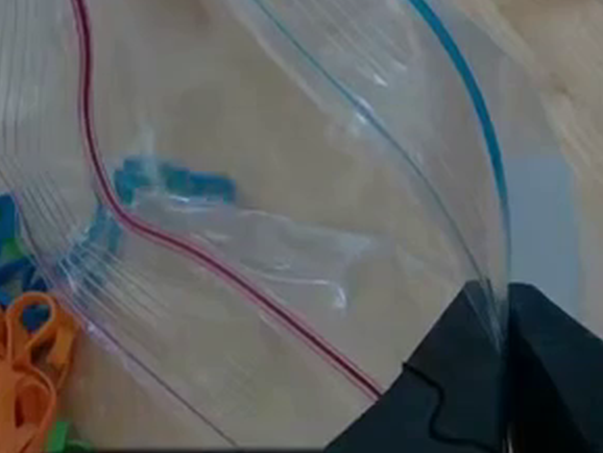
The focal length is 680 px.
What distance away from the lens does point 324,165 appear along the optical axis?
31.4cm

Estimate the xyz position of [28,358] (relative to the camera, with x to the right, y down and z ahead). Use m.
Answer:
(-0.107, 0.052, 0.299)

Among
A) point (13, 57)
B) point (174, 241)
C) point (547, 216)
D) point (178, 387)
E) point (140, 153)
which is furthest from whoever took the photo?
point (13, 57)

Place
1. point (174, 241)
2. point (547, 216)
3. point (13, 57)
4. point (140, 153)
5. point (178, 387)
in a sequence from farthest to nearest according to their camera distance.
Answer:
point (13, 57) → point (140, 153) → point (174, 241) → point (178, 387) → point (547, 216)

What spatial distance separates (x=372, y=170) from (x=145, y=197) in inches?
4.32

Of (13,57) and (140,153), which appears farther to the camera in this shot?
(13,57)

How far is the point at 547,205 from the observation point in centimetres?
27.2

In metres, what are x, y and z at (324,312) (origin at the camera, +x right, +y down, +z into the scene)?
(0.011, 0.035, 0.285)

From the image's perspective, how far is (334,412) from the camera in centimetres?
26.6

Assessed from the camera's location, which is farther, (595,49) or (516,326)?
(595,49)

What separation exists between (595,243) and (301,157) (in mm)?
138

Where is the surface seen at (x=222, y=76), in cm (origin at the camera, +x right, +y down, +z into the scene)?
(-3.9, -7.6, 35.5)

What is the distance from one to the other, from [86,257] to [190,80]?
0.101 metres

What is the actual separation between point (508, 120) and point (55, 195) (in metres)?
0.221

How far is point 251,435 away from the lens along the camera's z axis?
274 millimetres

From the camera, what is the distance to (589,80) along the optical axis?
289 millimetres

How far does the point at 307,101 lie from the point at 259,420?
148mm

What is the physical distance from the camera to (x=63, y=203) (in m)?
0.352

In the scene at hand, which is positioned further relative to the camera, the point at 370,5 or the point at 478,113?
the point at 370,5

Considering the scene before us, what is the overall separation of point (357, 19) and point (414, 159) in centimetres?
8.4

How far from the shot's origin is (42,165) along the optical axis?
36.7cm

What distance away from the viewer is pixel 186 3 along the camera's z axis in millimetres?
383

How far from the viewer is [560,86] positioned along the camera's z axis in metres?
0.292
